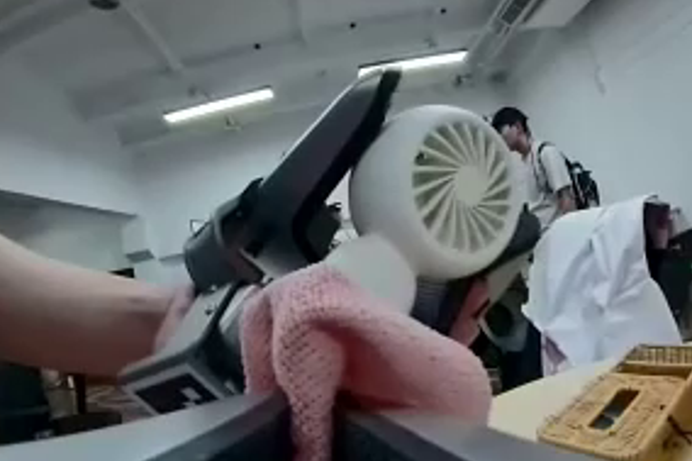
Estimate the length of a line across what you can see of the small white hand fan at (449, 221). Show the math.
Physical size ~ 6.7 cm
Opposite edges: (361, 159), (498, 256)
Size in pixels = sqrt((498 - 361)**2 + (256 - 159)**2) = 168 px
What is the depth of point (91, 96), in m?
3.911
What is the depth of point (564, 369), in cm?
84.0
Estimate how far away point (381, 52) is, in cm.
395.6
